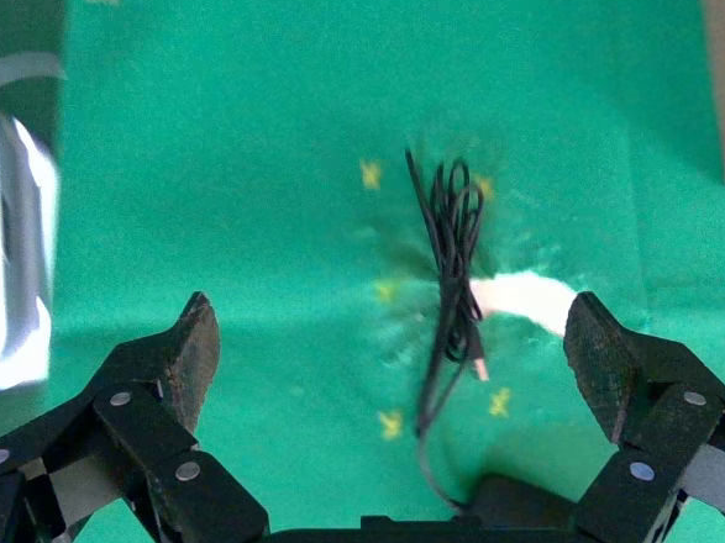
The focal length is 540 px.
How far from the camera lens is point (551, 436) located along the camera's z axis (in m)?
0.30

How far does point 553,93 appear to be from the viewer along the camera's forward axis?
1.045ft

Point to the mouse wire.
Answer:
(451, 256)

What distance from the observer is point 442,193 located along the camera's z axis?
12.03 inches

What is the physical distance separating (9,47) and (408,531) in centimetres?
36.7

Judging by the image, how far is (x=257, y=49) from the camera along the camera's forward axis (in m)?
0.30

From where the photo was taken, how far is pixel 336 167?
0.30 metres

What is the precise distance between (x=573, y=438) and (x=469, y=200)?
0.14 meters

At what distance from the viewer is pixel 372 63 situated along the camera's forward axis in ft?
1.01

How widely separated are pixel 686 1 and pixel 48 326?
1.389 feet

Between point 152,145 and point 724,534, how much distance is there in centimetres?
38.6

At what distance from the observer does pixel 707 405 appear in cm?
9.7

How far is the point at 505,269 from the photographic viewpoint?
0.30 metres

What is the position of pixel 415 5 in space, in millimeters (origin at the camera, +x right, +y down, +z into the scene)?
(31, -156, 315)

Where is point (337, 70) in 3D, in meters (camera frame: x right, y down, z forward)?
(-0.014, -0.114, 0.306)
